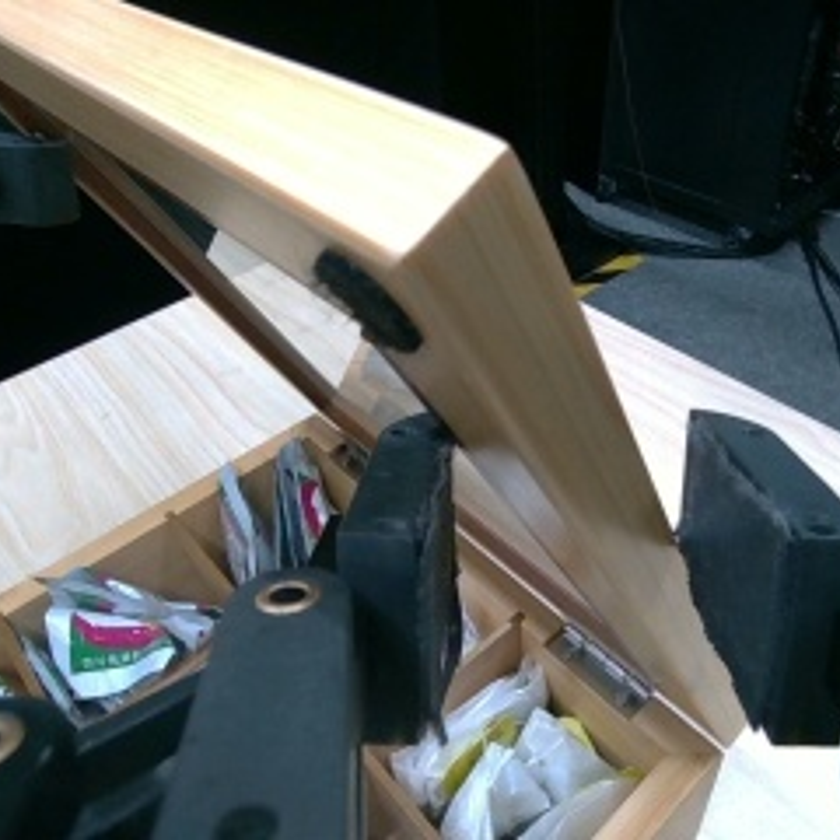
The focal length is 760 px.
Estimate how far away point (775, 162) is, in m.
1.613
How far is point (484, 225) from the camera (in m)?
0.061
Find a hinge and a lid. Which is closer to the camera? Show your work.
Hinge: at (624, 691), depth ≈ 25.0 cm
Lid: at (372, 194), depth ≈ 6.2 cm
Compare the depths: 6.2 < 25.0
Closer: lid
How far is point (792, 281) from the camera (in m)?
1.692
